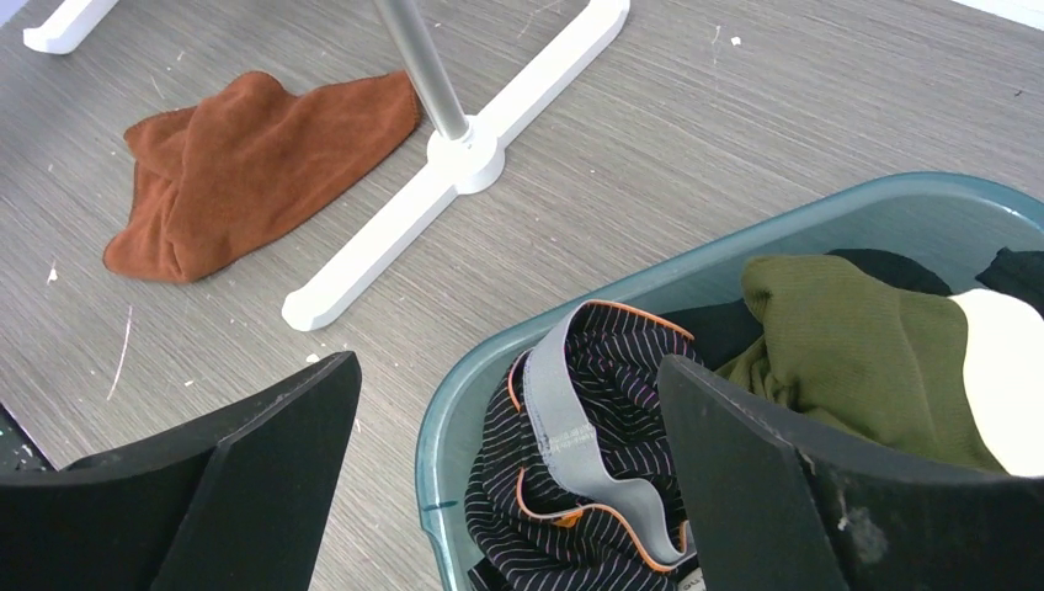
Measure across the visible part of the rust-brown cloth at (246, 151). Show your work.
True size ≈ 12.7 cm
Edges: (218, 94), (287, 231)
Size in the image = √((287 − 218)² + (231 − 94)²) = 153 px
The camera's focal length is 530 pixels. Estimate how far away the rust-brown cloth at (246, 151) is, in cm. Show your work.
Depth = focal length × true size / size in the image = 530 × 12.7 / 153 = 44.0 cm
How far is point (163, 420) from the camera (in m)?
0.413
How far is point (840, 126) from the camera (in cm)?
39.2
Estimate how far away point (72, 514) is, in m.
0.054
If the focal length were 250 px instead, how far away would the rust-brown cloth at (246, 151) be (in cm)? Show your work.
Depth = focal length × true size / size in the image = 250 × 12.7 / 153 = 20.8 cm
